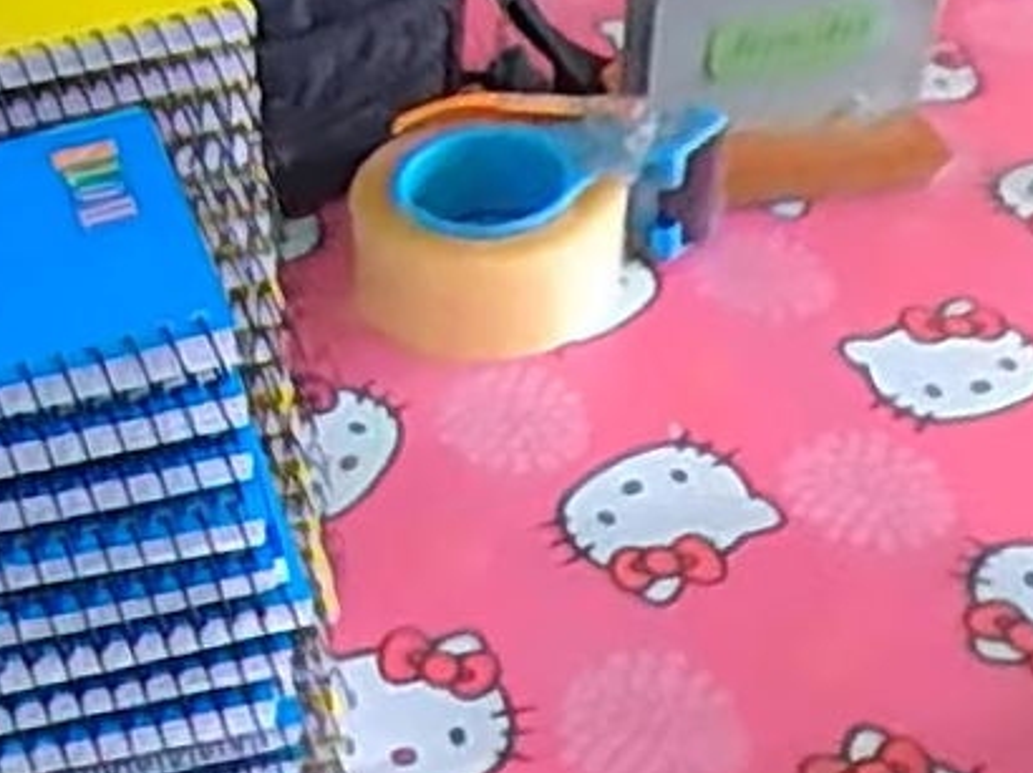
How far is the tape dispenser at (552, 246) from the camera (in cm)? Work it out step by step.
Endpoints: (351, 185), (685, 185)
Real size ~ 15.0 cm
Apparent size = 685 - 351 = 334 px
Focal length ~ 1710 px
Depth = focal length * real size / apparent size = 1710 * 15.0 / 334 = 76.8 cm
